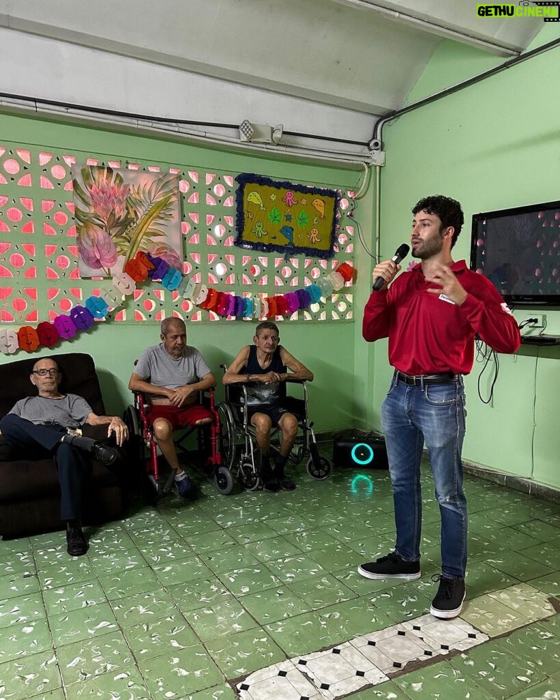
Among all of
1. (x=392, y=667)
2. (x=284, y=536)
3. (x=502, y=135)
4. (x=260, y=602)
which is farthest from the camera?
(x=502, y=135)

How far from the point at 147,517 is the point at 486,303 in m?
2.29

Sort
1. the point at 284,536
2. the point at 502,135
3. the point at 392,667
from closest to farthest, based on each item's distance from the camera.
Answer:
1. the point at 392,667
2. the point at 284,536
3. the point at 502,135

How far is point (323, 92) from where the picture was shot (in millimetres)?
4289

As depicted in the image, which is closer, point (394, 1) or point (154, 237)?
point (394, 1)

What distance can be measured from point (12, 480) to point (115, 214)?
6.59 ft

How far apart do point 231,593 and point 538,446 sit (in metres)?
2.29

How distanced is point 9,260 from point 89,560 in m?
2.11

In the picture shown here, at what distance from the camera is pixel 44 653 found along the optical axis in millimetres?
1924

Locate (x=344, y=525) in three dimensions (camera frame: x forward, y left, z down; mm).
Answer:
(3014, -371, 1012)

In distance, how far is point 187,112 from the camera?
3.92 metres

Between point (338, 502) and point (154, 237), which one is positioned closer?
point (338, 502)

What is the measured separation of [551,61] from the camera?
3.24 meters

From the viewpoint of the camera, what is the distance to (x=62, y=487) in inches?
109

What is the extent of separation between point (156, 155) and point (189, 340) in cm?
143

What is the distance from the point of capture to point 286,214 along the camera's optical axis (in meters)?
4.47

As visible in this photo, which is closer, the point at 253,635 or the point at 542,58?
the point at 253,635

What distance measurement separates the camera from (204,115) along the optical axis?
3.98 metres

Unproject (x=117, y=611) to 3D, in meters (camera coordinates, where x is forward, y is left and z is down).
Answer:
(2.18, 0.68, 1.09)

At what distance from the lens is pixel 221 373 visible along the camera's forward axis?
4.33 meters

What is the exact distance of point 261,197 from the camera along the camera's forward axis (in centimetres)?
434

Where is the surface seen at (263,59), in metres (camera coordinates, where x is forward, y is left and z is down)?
(3.91, 0.12, -2.18)

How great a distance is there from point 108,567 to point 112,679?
2.66ft
